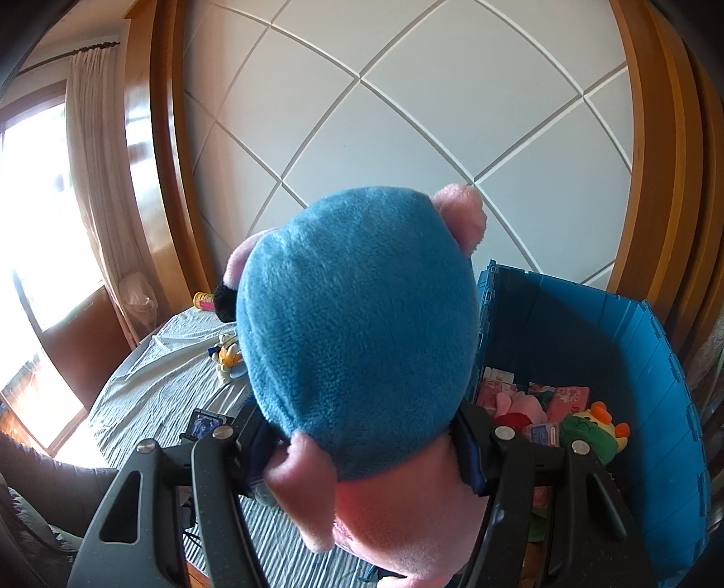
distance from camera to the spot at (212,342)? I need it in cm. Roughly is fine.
~79 cm

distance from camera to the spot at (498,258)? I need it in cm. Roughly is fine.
~68 cm

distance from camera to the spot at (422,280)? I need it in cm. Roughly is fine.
~8 cm

